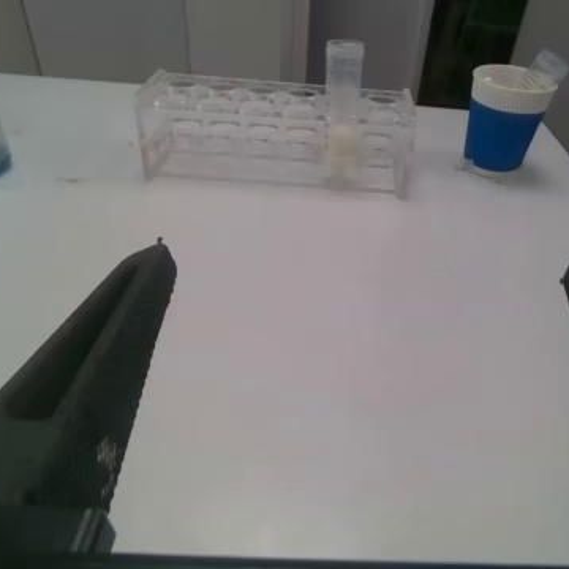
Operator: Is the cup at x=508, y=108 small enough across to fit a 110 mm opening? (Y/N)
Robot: Y.
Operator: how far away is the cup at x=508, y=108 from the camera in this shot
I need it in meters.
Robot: The cup at x=508, y=108 lies at roughly 0.459 m from the camera.
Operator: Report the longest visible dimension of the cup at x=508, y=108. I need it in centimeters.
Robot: The physical length of the cup at x=508, y=108 comes to roughly 10.6 cm.
